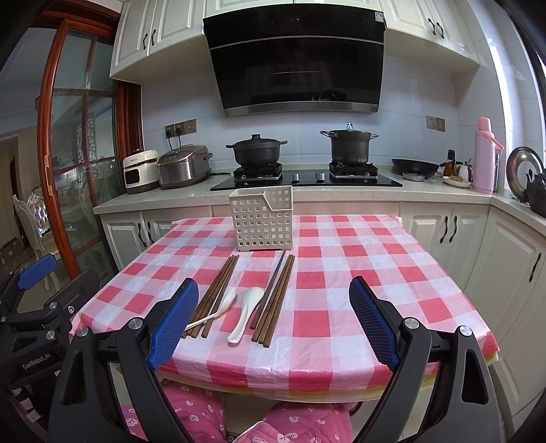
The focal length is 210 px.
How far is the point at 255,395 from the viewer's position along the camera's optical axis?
0.245 meters

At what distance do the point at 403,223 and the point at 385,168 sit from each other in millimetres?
600

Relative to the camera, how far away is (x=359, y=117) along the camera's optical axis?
3.626 feet

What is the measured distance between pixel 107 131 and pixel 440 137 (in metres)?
2.371

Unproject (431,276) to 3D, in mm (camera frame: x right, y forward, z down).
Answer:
(333, 346, 109)

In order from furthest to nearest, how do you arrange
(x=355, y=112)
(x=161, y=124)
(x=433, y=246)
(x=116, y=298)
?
1. (x=161, y=124)
2. (x=355, y=112)
3. (x=433, y=246)
4. (x=116, y=298)

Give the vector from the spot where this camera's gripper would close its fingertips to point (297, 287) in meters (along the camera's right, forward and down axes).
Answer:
(0.042, 0.255, 0.081)

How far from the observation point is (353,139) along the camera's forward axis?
84.1 centimetres

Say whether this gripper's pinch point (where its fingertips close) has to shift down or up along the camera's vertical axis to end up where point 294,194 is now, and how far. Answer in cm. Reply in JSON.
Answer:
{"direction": "up", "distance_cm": 14.5}

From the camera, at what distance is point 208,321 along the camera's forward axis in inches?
12.12

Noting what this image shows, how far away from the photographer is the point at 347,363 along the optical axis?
8.59 inches

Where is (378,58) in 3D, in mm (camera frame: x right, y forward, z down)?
(539, 732, -869)

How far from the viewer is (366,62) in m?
0.767

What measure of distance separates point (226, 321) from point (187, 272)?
0.635 ft

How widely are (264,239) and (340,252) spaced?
187 mm

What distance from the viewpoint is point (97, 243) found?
3.411ft

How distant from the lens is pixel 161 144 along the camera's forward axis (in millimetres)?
1299

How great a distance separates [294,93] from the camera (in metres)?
0.979

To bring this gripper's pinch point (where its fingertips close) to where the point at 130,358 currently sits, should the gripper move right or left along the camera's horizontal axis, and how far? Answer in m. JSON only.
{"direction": "left", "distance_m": 0.052}

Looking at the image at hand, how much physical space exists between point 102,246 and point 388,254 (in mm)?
1624

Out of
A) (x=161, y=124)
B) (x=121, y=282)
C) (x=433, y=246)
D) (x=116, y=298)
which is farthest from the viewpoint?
(x=161, y=124)

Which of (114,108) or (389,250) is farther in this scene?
(114,108)

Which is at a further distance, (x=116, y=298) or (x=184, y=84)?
(x=184, y=84)

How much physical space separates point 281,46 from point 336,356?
3.896 feet

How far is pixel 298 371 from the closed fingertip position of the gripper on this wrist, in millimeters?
177

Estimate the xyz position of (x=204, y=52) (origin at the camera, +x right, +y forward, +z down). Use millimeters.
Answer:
(-421, 901, -1044)

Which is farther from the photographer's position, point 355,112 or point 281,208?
point 355,112
